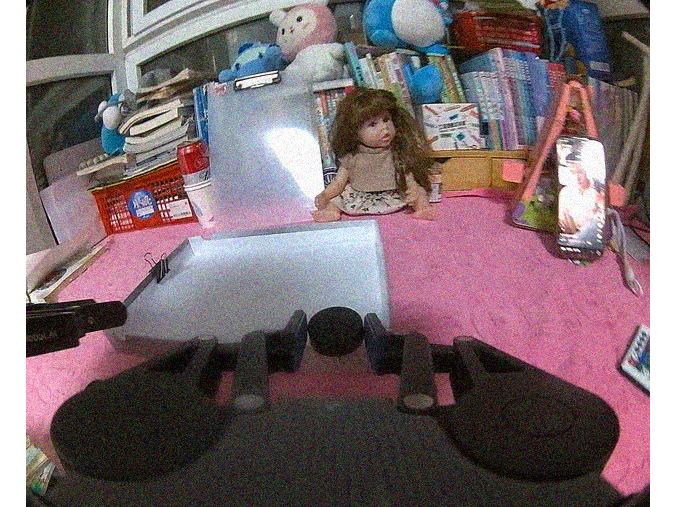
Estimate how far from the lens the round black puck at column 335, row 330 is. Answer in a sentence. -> The camera sees the round black puck at column 335, row 330 at a depth of 142 millimeters.
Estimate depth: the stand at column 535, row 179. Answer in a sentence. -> Measured from the camera, the stand at column 535, row 179 is 351 millimeters away.
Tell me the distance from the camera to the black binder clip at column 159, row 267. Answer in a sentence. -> The camera's distance to the black binder clip at column 159, row 267 comes out to 352 millimeters.
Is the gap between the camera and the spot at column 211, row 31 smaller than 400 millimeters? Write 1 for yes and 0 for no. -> 0
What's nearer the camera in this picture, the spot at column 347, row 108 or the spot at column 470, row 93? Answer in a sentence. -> Depth-wise, of the spot at column 347, row 108 and the spot at column 470, row 93, the nearer is the spot at column 347, row 108.
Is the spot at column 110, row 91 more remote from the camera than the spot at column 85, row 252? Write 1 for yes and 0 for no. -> 1
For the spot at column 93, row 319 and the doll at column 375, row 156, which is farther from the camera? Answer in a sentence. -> Of the spot at column 93, row 319 and the doll at column 375, row 156, the more distant from the viewpoint is the doll at column 375, row 156.
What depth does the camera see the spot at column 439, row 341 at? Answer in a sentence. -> In this image, the depth of the spot at column 439, row 341 is roughly 235 millimeters.
